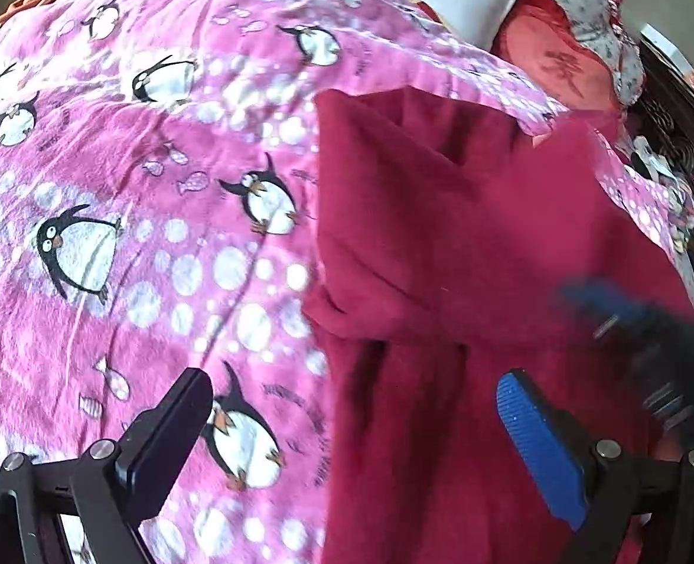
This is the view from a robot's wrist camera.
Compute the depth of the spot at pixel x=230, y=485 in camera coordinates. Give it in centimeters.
around 14.5 cm

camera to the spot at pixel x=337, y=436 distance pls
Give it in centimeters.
around 16.6 cm

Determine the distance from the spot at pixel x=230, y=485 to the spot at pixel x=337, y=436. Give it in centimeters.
around 5.8 cm

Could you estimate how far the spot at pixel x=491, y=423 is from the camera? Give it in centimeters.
around 19.3 cm

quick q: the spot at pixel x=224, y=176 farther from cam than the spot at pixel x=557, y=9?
no

